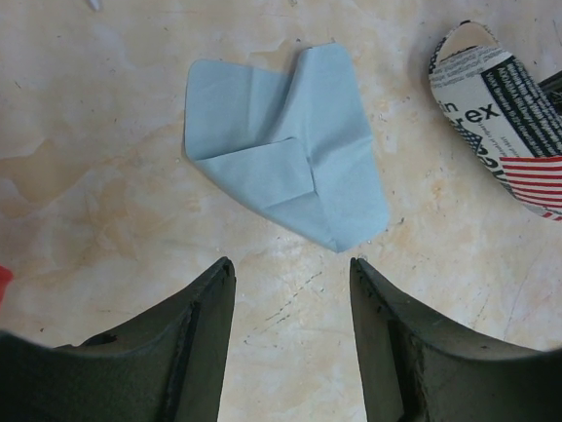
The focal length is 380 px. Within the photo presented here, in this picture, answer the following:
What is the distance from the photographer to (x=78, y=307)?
206 mm

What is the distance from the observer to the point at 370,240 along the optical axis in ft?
0.889

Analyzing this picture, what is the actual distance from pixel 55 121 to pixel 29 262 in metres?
0.074

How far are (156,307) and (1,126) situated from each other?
15.6 centimetres

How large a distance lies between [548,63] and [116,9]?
345 millimetres

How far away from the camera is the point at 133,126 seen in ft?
0.695

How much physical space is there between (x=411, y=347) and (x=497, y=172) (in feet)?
0.810

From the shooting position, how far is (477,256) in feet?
1.013

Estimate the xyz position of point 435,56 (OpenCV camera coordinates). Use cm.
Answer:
(11.0, -10.9, 26.7)

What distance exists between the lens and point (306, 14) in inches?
9.63

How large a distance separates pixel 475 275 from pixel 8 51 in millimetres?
345

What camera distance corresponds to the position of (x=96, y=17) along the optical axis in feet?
0.666

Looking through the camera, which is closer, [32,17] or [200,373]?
[200,373]

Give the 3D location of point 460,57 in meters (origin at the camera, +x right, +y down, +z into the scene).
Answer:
(0.116, -0.099, 0.244)

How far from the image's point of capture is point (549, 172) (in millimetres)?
239

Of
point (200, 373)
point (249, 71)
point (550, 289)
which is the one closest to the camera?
point (200, 373)

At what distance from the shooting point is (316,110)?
0.814ft

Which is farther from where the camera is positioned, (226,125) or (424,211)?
(424,211)

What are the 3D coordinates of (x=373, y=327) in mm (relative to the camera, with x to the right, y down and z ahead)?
(26, 33, 105)

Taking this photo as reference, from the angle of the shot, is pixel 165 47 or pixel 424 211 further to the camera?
pixel 424 211

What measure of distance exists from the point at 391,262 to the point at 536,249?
16.0 cm

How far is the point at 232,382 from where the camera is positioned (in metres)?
0.239

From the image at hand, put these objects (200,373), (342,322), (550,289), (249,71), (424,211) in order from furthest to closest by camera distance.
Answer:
(550,289), (424,211), (342,322), (249,71), (200,373)
